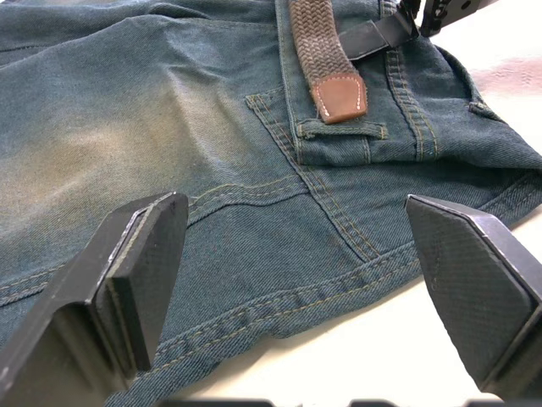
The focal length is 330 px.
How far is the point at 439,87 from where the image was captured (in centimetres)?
23.6

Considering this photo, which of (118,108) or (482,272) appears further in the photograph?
(118,108)

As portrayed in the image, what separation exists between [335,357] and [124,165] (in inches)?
6.98

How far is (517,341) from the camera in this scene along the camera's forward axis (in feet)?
0.208

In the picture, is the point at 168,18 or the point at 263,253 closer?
the point at 263,253

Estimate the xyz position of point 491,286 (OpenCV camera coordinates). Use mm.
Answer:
(46, 17, 69)

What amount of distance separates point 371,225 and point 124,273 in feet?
0.455

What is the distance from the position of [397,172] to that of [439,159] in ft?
0.097

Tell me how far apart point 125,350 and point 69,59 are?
0.983ft

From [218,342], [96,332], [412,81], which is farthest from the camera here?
[412,81]

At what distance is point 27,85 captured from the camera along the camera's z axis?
27.2cm

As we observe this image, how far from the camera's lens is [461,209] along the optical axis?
87 mm

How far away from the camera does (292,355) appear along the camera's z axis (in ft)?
0.504

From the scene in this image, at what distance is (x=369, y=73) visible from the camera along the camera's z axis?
23.6cm

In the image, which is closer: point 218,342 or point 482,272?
point 482,272

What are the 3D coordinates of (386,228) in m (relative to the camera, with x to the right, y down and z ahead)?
(0.060, 0.013, 0.174)

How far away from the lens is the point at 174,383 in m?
0.142

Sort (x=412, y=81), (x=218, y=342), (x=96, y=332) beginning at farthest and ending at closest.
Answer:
(x=412, y=81) → (x=218, y=342) → (x=96, y=332)

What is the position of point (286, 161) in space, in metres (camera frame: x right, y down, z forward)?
(0.010, -0.026, 0.210)

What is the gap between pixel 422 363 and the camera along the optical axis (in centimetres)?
14.5

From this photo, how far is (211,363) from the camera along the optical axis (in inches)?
5.74

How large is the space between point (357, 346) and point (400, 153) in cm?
11.3

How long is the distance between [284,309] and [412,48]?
0.208 meters
